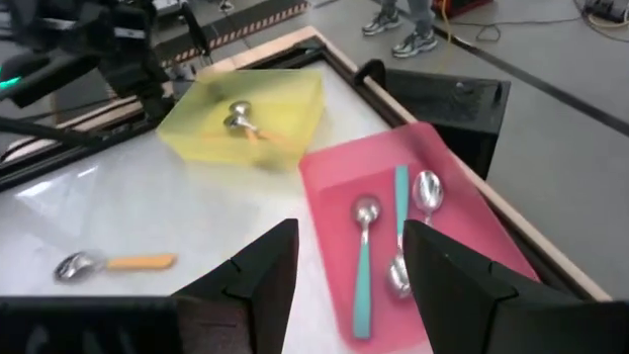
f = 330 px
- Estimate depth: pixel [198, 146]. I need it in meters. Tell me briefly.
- Seen from the camera, pixel [198, 146] lies at a depth of 0.546 m.
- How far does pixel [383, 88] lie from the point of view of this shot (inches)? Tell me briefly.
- Pixel [383, 88] sits 25.7 in from the camera.
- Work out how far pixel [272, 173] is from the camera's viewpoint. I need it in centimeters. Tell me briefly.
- Pixel [272, 173] lies at roughly 53.5 cm from the camera.
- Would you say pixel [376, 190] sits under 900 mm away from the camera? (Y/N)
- Y
